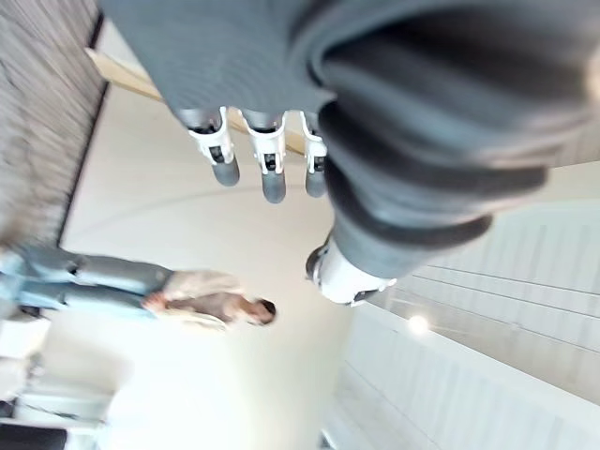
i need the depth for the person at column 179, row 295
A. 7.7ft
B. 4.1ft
B
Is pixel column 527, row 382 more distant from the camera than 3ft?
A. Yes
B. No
A
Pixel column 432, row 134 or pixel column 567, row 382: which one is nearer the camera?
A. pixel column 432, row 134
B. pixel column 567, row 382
A
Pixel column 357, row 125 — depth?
0.2ft
